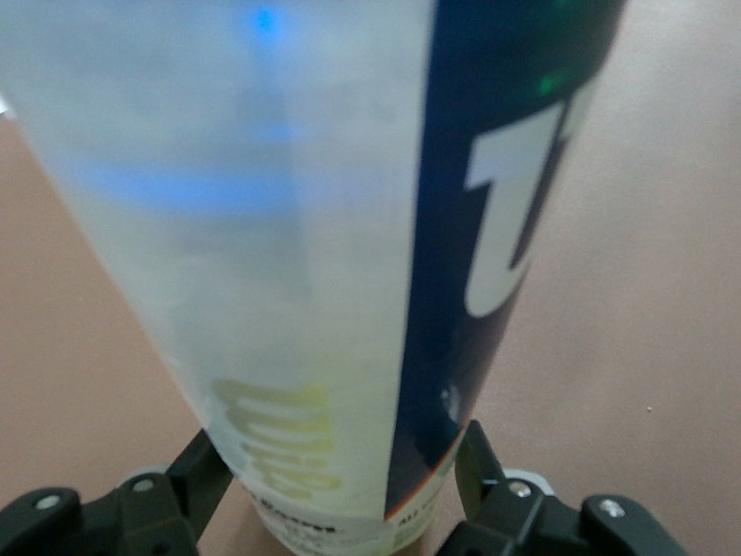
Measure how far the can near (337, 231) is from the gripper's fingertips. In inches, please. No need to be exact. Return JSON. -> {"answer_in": 5}
